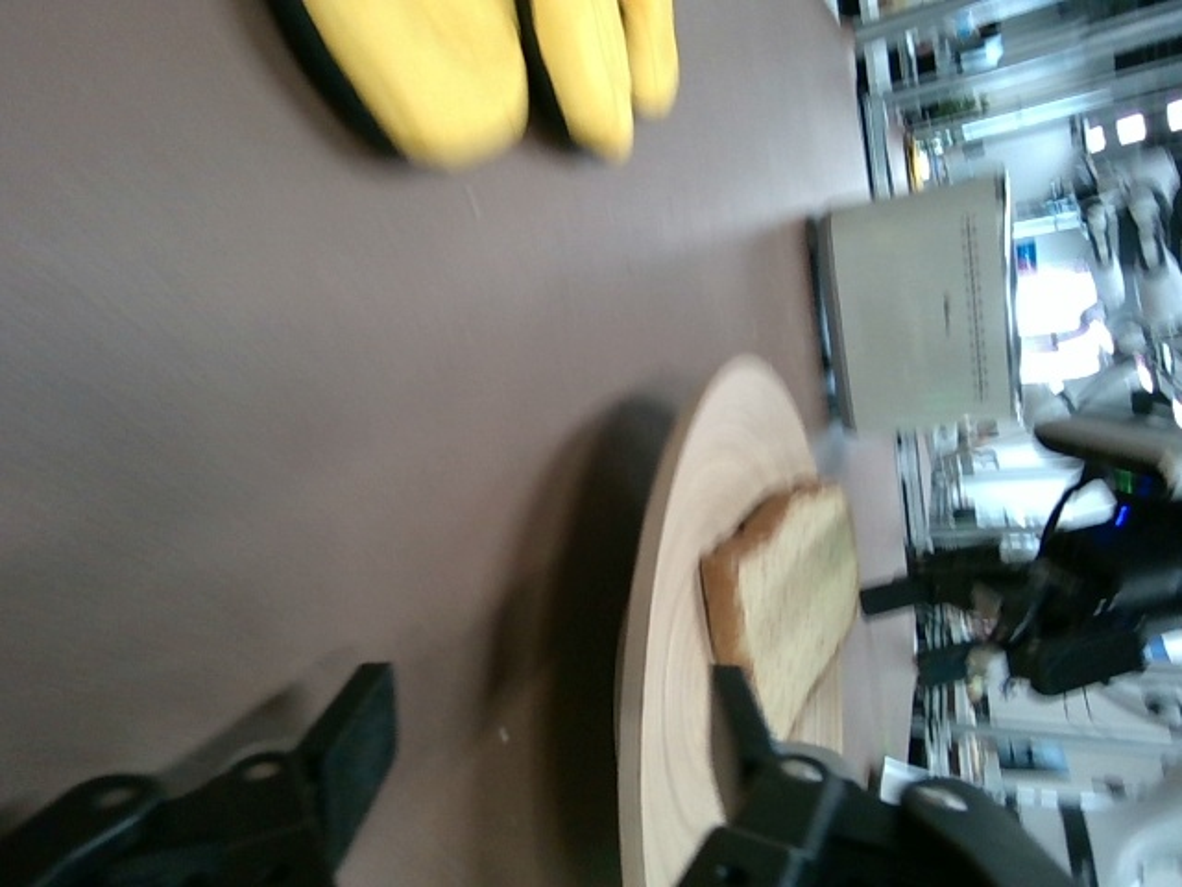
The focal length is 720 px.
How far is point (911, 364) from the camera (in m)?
0.73
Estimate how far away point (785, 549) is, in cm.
36.1
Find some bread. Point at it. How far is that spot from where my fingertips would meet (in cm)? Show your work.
Where the fingertips would meet: at (551, 722), depth ≈ 16.4 cm
Bread: at (778, 581), depth ≈ 35.2 cm
Forward = object depth − fingertip depth = 35.2 − 16.4 = 18.8 cm
Right of the fingertips ≈ 10.0 cm
Down from the fingertips ≈ 0.1 cm
Straight-line distance = √(forward² + right² + down²) = √(18.8² + 10.0² + 0.1²) = 21.3 cm
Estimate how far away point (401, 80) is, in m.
0.17
